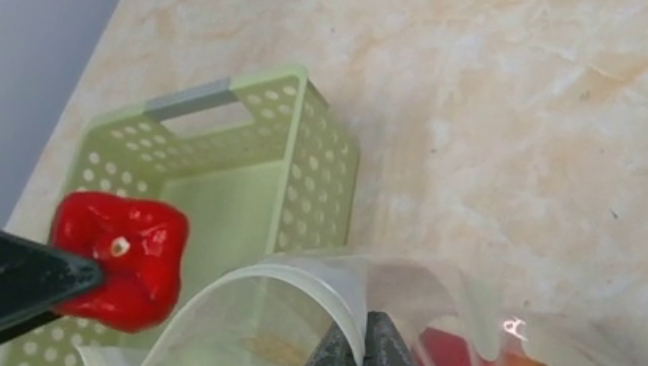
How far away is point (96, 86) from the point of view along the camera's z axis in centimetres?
73.5

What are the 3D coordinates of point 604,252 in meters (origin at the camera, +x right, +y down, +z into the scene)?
(0.151, 0.037, 0.357)

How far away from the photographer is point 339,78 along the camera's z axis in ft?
1.764

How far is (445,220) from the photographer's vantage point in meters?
0.422

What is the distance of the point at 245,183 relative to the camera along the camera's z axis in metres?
0.535

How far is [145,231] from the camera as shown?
349 mm

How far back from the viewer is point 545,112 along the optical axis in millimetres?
421

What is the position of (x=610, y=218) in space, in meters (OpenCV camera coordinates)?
(0.157, 0.019, 0.364)

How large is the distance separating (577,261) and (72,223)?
261 mm

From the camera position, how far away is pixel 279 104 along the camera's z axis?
466mm

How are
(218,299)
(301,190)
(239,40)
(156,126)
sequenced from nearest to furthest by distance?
(218,299), (301,190), (156,126), (239,40)

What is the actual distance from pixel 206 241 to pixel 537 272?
0.261 metres

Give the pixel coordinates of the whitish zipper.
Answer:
(268, 271)

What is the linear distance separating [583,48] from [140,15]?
19.43 inches

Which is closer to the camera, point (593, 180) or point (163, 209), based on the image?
point (163, 209)

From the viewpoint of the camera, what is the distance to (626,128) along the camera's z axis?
0.385 meters

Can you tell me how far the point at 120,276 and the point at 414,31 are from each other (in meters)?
0.290

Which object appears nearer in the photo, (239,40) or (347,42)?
(347,42)
